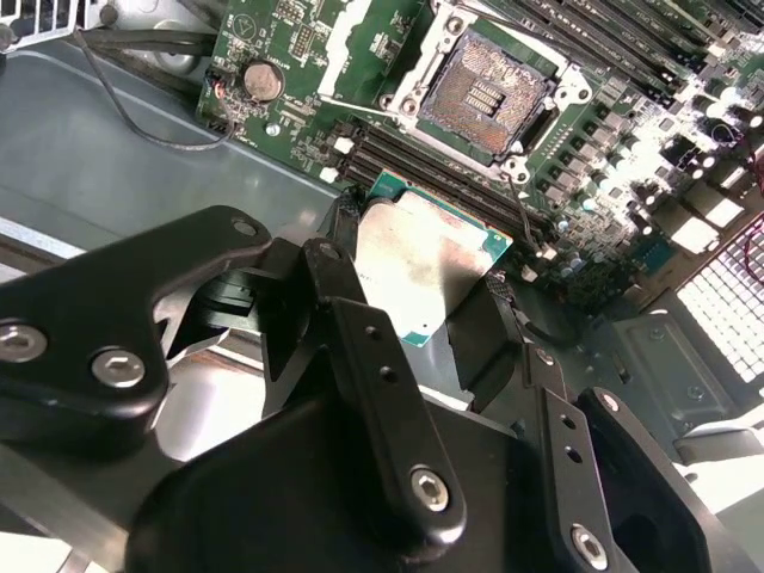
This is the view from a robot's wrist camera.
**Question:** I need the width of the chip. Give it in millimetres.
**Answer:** 59

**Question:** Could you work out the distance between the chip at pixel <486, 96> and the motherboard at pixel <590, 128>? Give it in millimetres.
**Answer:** 64

